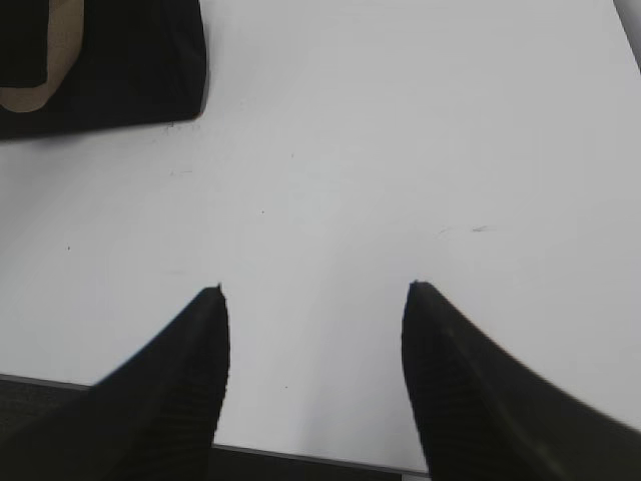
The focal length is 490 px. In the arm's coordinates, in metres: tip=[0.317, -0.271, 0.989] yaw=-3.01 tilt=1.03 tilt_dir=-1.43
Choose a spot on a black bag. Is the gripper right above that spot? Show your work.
Black bag: pixel (120, 59)
Going straight down, the gripper lands at: (318, 468)
Gap right in the image ≈ -0.158 m
Gap up in the image ≈ 0.296 m
Image right, in the arm's axes = (cos(yaw), sin(yaw)) = (cos(-3.01), sin(-3.01)) = (-0.991, -0.131)
Image up, in the arm's axes = (-sin(yaw), cos(yaw)) = (0.131, -0.991)
Move = gap right × image right + gap up × image up = -0.158 × (-0.991, -0.131) + 0.296 × (0.131, -0.991) = (0.195, -0.273) m
New position = tip + move = (0.317, -0.271) + (0.195, -0.273) = (0.512, -0.544) m
Length of the move = √(0.195² + (-0.273)²) = 0.335 m
Lined up (within 0.02 m)? 0.335 ≥ 0.02, so no
